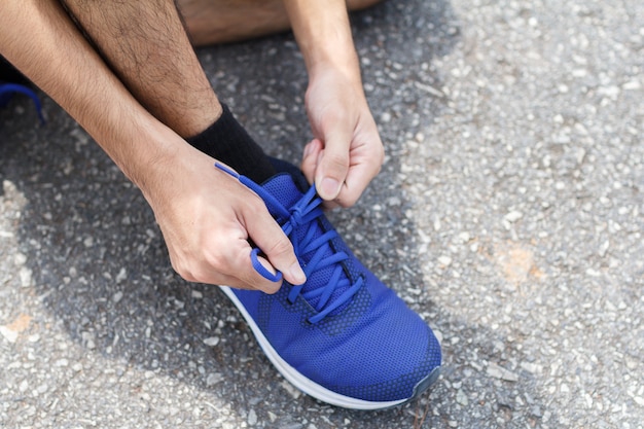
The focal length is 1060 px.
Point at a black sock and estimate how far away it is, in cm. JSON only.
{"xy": [234, 147], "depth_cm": 82.5}
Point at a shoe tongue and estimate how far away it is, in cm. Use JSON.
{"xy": [288, 201], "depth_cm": 82.3}
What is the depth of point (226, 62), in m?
1.045
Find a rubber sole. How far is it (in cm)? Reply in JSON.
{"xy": [313, 385], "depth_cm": 83.6}
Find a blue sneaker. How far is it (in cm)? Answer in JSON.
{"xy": [334, 313], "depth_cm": 82.7}
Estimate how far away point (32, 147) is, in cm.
97.8
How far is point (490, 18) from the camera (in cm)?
109.6
